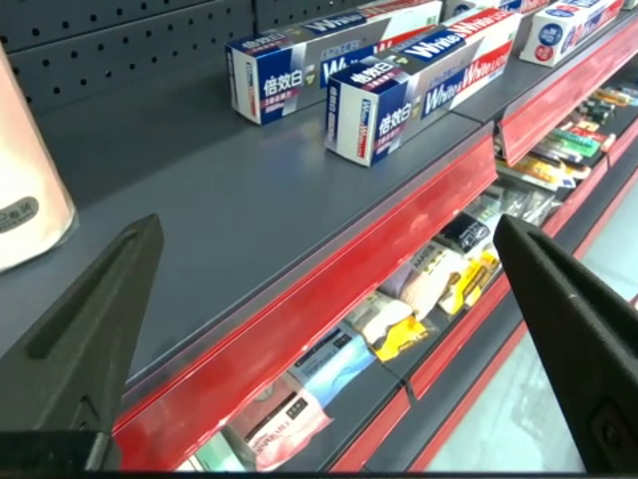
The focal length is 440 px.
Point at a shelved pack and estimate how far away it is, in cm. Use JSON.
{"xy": [398, 91], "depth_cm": 29.2}
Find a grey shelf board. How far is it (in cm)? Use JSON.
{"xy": [253, 194], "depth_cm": 29.8}
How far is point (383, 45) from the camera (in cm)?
41.0
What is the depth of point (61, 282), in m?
0.249
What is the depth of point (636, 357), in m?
0.080
